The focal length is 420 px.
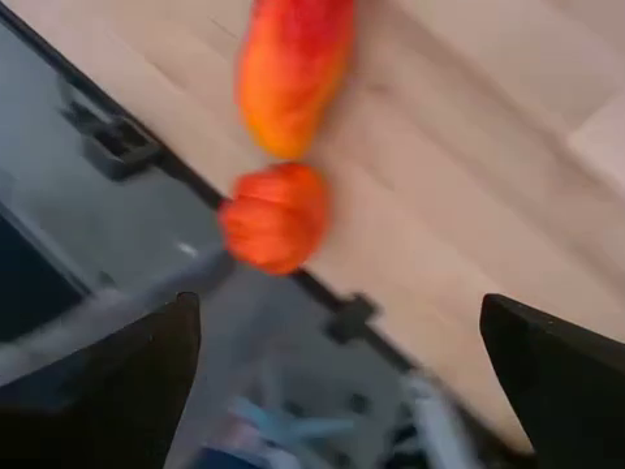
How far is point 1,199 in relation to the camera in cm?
218.4

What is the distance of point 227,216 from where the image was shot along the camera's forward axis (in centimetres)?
28.4

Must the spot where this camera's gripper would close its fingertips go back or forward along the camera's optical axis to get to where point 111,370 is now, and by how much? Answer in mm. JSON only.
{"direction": "back", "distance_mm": 45}

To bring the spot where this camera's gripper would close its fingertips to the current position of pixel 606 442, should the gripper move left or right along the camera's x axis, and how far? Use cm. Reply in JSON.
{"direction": "right", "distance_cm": 3.9}

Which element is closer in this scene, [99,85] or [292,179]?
[292,179]

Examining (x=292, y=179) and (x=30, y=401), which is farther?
(x=292, y=179)

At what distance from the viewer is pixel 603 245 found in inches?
9.91

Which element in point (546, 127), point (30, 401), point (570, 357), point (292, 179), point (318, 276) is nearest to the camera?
point (30, 401)

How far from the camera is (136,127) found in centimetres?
37.1

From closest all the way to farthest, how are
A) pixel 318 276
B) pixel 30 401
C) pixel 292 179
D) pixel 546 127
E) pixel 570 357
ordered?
pixel 30 401 → pixel 570 357 → pixel 546 127 → pixel 292 179 → pixel 318 276

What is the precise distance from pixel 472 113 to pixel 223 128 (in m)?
0.191

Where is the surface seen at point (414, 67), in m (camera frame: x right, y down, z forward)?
(0.062, -0.102, 0.258)

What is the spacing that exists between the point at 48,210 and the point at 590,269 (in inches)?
89.63

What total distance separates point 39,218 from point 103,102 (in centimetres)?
206.3

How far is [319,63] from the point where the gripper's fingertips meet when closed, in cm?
17.1

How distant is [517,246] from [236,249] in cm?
18.7

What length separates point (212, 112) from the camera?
0.340 metres

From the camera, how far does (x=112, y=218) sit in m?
1.804

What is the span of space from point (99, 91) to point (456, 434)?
1.410 ft

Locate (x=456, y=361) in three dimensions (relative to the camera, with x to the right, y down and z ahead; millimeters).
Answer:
(114, 101, 334)

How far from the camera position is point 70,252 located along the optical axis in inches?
81.79

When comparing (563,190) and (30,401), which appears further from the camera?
(563,190)

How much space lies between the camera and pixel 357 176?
305mm

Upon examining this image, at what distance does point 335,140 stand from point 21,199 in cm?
233.0

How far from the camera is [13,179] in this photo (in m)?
2.044

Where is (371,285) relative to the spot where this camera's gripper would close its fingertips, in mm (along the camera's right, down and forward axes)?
(38, 22, 231)

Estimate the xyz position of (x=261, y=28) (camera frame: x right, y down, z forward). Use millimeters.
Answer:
(-28, -114, 232)
